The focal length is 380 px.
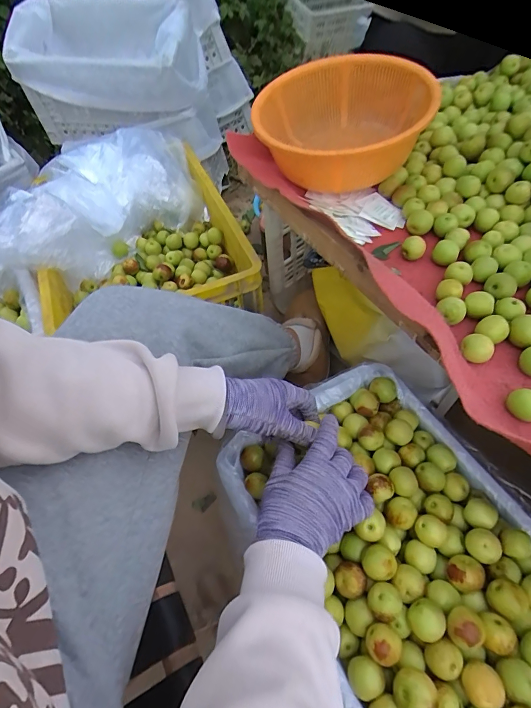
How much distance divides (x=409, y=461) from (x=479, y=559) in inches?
4.73

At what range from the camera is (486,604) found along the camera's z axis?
38.9 cm

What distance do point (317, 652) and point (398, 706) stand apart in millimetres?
144

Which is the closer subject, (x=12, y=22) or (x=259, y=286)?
(x=259, y=286)

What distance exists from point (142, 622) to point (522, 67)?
1062 mm

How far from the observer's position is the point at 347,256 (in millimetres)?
501

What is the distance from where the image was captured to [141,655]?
13.92 inches

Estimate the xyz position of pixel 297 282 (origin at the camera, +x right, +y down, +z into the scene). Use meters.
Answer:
(0.081, -0.182, 0.972)

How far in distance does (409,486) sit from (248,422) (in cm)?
21.2

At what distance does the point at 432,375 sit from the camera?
0.648m

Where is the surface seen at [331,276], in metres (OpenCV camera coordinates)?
(0.117, -0.137, 0.671)

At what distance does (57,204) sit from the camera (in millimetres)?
662

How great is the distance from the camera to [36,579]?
0.224 m

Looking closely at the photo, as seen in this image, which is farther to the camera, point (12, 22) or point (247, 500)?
point (12, 22)

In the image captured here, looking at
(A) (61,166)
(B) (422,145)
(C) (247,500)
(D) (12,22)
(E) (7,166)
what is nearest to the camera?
(C) (247,500)

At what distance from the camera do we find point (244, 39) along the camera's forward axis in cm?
150.5

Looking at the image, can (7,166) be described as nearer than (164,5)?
No

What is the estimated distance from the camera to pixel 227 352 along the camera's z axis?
0.546m

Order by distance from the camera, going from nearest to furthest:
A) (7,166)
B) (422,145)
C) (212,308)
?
1. (212,308)
2. (422,145)
3. (7,166)

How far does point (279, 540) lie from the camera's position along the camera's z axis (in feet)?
1.098

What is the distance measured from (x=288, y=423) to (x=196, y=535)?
0.377 meters

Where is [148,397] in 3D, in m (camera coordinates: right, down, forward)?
(-0.110, 0.041, 0.358)

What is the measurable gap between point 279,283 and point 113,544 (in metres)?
0.691
